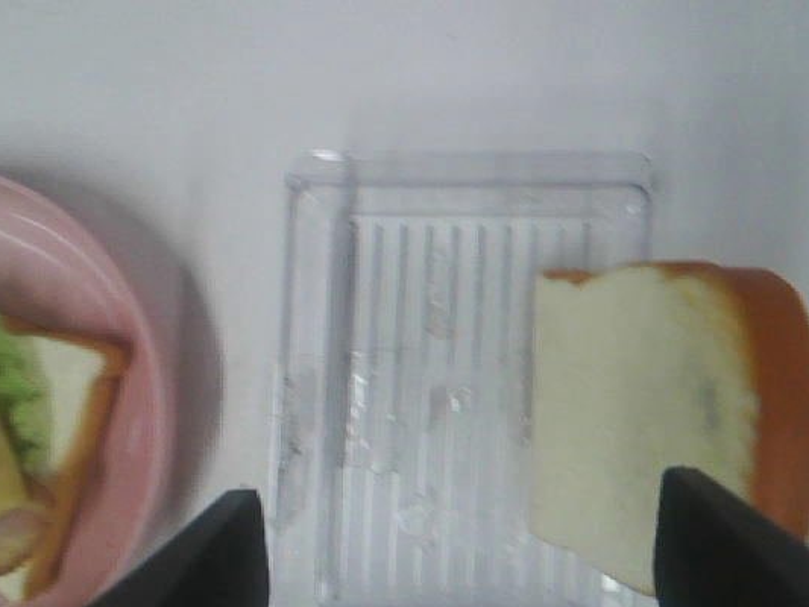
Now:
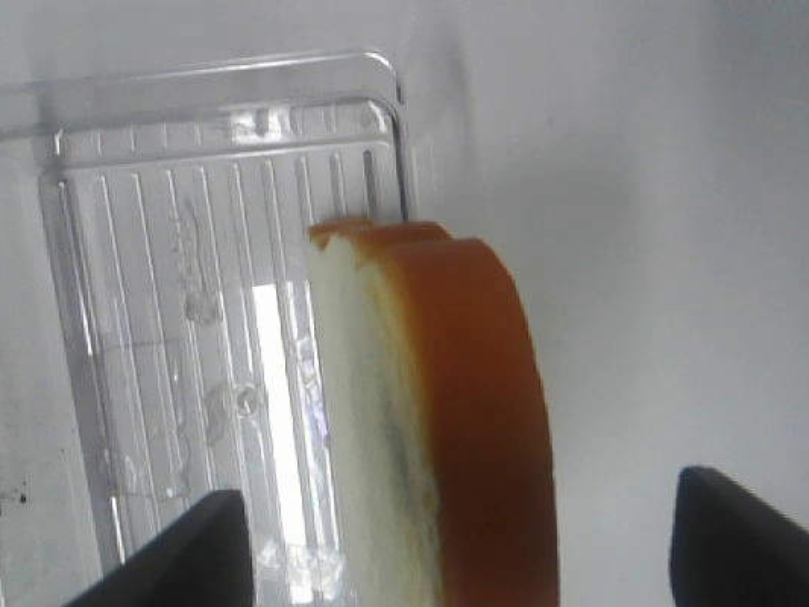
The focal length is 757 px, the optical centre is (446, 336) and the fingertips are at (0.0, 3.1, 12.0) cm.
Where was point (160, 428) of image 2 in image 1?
[386, 416]
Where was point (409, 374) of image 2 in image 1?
[733, 339]
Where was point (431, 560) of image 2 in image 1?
[741, 452]
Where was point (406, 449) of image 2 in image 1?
[716, 389]
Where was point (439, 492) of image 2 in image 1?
[760, 407]
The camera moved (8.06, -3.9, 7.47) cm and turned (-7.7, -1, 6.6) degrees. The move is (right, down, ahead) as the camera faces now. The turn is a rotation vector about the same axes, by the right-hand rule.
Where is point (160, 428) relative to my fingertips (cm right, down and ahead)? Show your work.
Match in image 1: (386, 416)
Lens distortion: small
With the camera's turn undone = (386, 416) rotated by (7.7, 1, -6.6) degrees = (403, 320)
Parallax in x = 403 - 160 = 243 px
Pixels from centre = 403 - 446 = -43 px
Depth = (focal length · move right - pixels from centre · move ahead) / parallax = (757 · 8.06 - (-43) · 7.47) / 243 = (6101.42 - (-321.21)) / 243 = 6422.63 / 243 = 26.4 cm
Right of the camera = (x - centre x) · depth / focal length = (160 - 446) · 26.4 / 757 = -10.0 cm
Down from the camera = (y - centre y) · depth / focal length = (428 - 336) · 26.4 / 757 = 3.2 cm
Offset = (right, down, depth) - fingertips = (-10.0, 3.2, 26.4) - (0.0, 3.1, 12.0) = (-10.0, 0.1, 14.4) cm
Between the fingers? no
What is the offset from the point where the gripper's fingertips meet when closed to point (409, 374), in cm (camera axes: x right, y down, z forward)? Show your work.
Match in image 1: (733, 339)
Lens distortion: small
With the camera's turn undone = (733, 339) rotated by (7.7, 1, -6.6) degrees = (744, 202)
Parallax in x = 744 - 409 = 335 px
Pixels from centre = 744 - 446 = 298 px
Depth = (focal length · move right - pixels from centre · move ahead) / parallax = (757 · 8.06 - 298 · 7.47) / 335 = (6101.42 - 2226.06) / 335 = 3875.36 / 335 = 11.6 cm
Right of the camera = (x - centre x) · depth / focal length = (409 - 446) · 11.6 / 757 = -0.6 cm
Down from the camera = (y - centre y) · depth / focal length = (374 - 336) · 11.6 / 757 = 0.6 cm
Offset = (right, down, depth) - fingertips = (-0.6, 0.6, 11.6) - (0.0, 3.1, 12.0) = (-0.6, -2.5, -0.4) cm
Between the fingers? no
